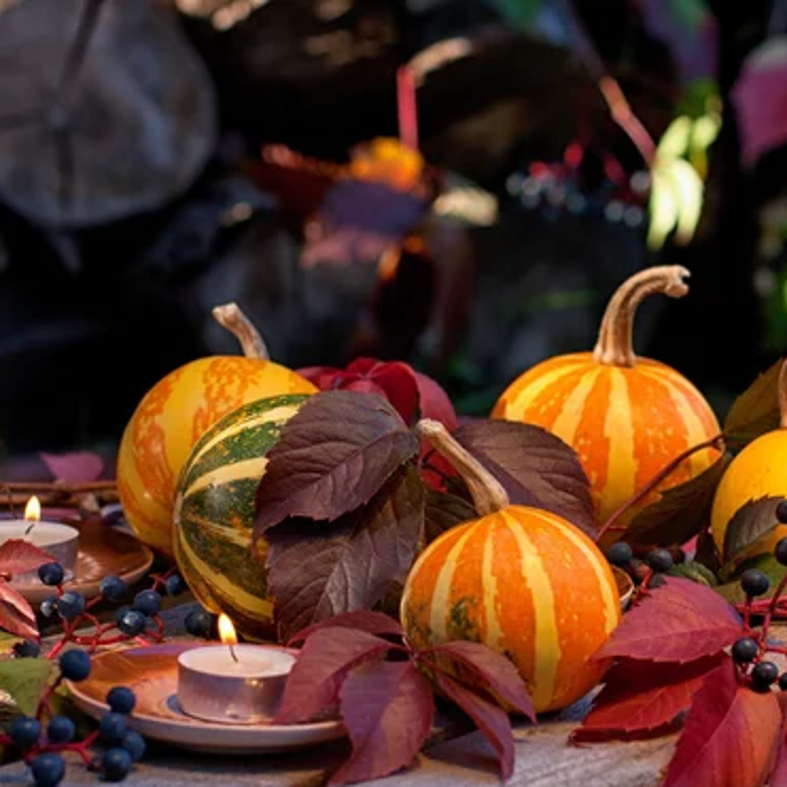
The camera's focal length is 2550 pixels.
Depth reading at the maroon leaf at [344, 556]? 91.7cm
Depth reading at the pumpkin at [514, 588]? 87.1cm
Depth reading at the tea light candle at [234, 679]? 83.8cm
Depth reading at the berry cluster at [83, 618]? 99.2cm
